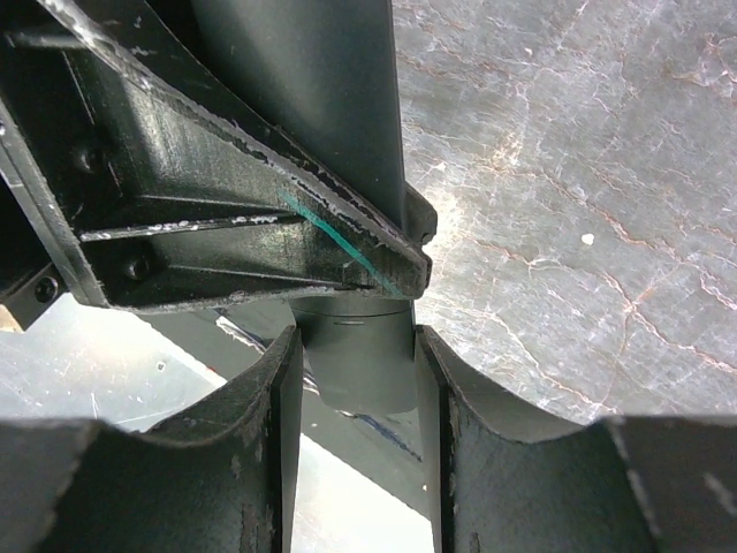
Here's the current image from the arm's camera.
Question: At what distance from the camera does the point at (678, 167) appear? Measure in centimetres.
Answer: 24.2 centimetres

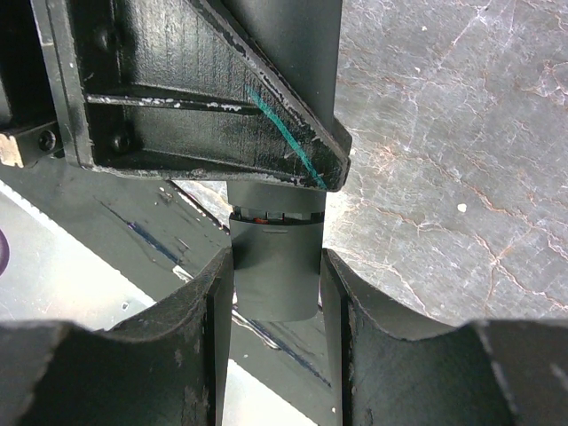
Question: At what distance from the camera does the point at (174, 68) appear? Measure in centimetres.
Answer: 10.2 centimetres

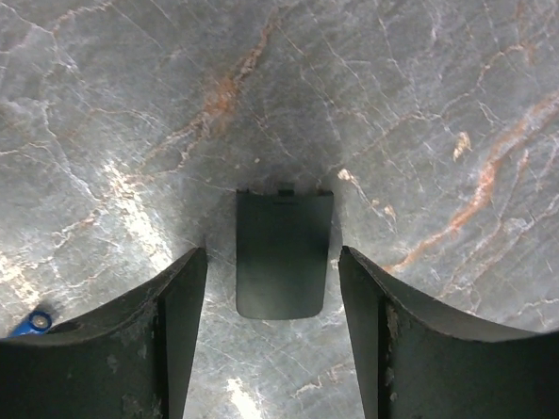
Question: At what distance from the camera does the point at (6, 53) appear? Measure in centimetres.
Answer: 12.2 centimetres

